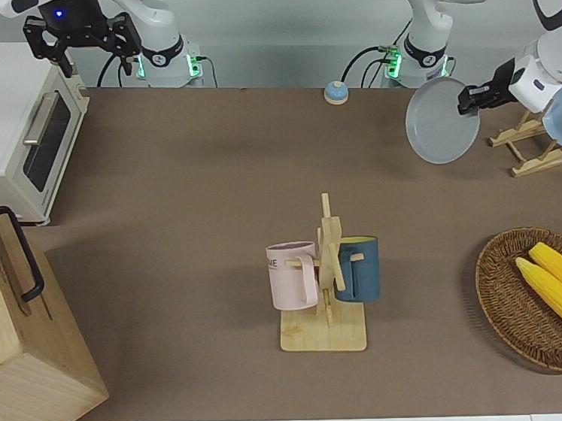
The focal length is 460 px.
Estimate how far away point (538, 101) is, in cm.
75.6
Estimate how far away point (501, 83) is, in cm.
82.7
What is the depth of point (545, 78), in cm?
75.7
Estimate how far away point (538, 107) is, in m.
0.758
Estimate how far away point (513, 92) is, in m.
0.758
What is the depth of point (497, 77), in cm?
83.3
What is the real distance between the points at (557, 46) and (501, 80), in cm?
11.8
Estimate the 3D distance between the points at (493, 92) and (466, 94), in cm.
4.8
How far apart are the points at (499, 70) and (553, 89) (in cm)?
10.2
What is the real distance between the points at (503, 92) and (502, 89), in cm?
0.5
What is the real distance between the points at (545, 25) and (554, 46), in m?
0.037
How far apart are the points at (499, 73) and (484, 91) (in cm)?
4.4
